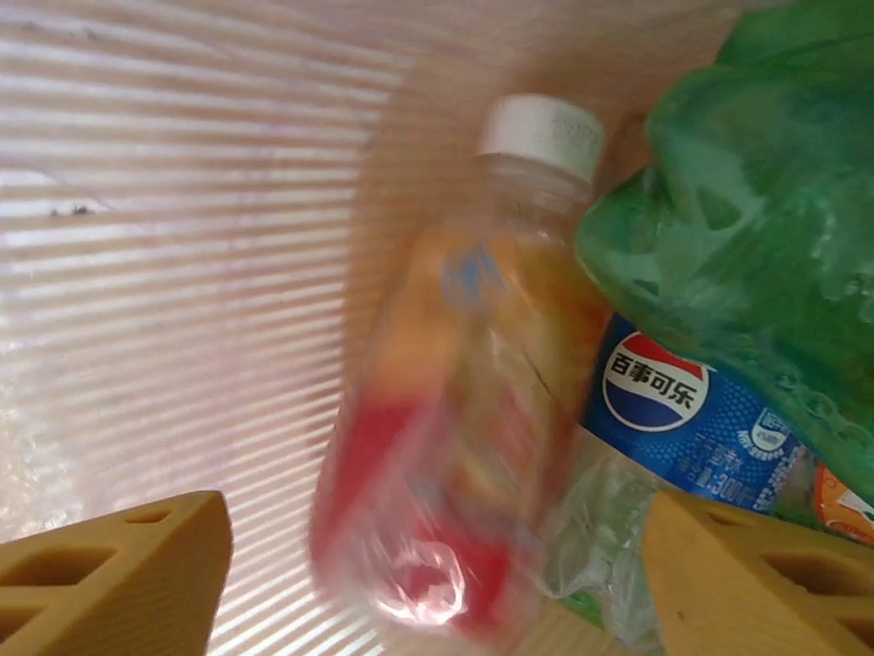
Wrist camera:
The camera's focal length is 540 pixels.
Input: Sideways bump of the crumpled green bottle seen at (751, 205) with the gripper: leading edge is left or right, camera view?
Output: Right.
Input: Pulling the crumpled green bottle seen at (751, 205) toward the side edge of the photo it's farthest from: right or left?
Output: Left.
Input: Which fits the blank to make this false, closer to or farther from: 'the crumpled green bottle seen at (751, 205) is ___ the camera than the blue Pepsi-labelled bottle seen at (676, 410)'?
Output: Farther from.
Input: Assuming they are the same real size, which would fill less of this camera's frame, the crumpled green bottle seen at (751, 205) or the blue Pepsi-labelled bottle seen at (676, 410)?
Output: The blue Pepsi-labelled bottle.
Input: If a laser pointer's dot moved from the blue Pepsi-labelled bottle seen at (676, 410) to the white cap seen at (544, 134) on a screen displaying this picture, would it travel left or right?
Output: Left.
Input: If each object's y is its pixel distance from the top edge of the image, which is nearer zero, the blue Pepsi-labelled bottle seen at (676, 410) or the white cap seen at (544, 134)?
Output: The white cap.
